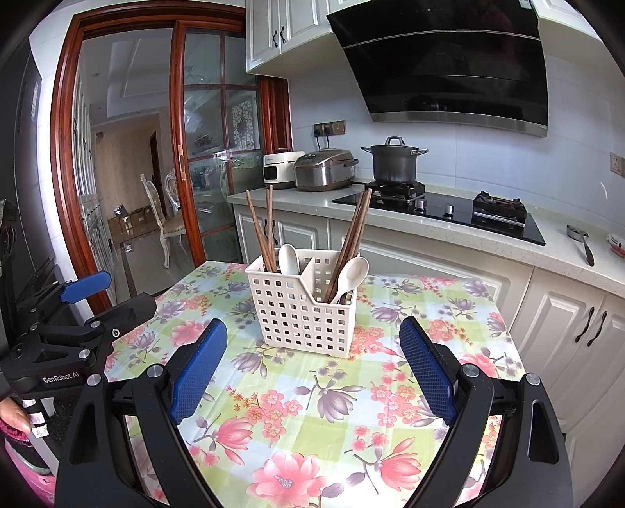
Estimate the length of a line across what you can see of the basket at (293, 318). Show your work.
Actual size ~ 16.0 cm
Opposite edges: (297, 349), (302, 249)
Size in the image = sqrt((302 - 297)**2 + (349 - 249)**2) = 100 px
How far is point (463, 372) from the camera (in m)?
0.07
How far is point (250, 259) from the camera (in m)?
1.50
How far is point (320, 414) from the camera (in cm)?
26.7
